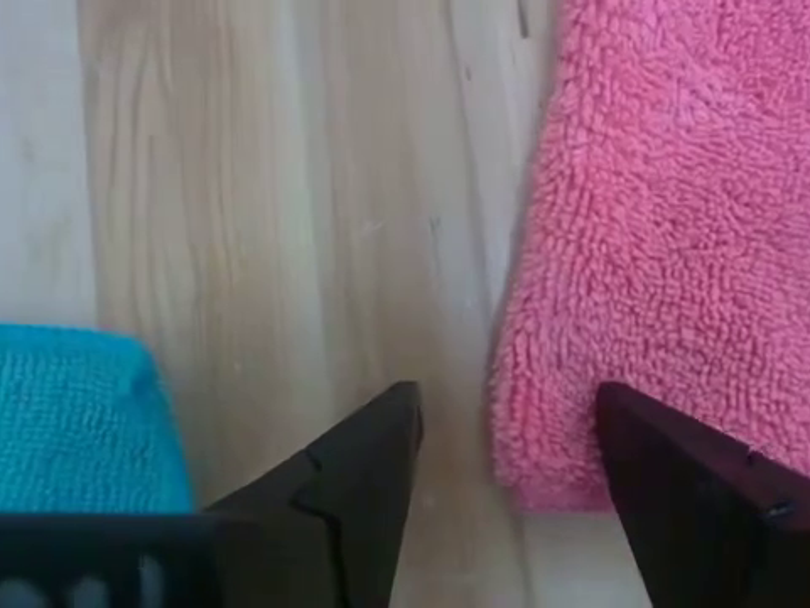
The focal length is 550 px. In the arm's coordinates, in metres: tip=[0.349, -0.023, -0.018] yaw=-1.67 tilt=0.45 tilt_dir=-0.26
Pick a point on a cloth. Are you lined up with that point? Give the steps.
Cloth: at (44, 438)
Spot straight below the gripper: (505, 400)
Gap right in the picture: about -0.080 m
Gap up in the picture: about -0.006 m
Picture right, in the arm's axes = (cos(yaw), sin(yaw)) = (cos(-1.67), sin(-1.67)) = (-0.099, -0.995)
Picture up, in the arm's axes = (-sin(yaw), cos(yaw)) = (0.995, -0.099)
Move = gap right * picture right + gap up * picture up = -0.080 * (-0.099, -0.995) + (-0.006) * (0.995, -0.099) = (0.002, 0.080) m
Target = tip + move = (0.349, -0.023) + (0.002, 0.080) = (0.351, 0.057) m
Distance to move = sqrt(0.002^2 + 0.080^2) = 0.080 m
Lined up (within 0.02 m)? 0.080 >= 0.02, so no
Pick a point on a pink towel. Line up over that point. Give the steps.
Pink towel: at (753, 277)
Spot straight below the gripper: (505, 400)
Gap right in the picture: about 0.051 m
Gap up in the picture: about 0.025 m
Picture right, in the arm's axes = (cos(yaw), sin(yaw)) = (cos(-1.67), sin(-1.67)) = (-0.099, -0.995)
Picture up, in the arm's axes = (-sin(yaw), cos(yaw)) = (0.995, -0.099)
Move = gap right * picture right + gap up * picture up = 0.051 * (-0.099, -0.995) + 0.025 * (0.995, -0.099) = (0.020, -0.053) m
Target = tip + move = (0.349, -0.023) + (0.020, -0.053) = (0.369, -0.076) m
Distance to move = sqrt(0.020^2 + (-0.053)^2) = 0.057 m
Already lined up (within 0.02 m)? 0.057 >= 0.02, so no
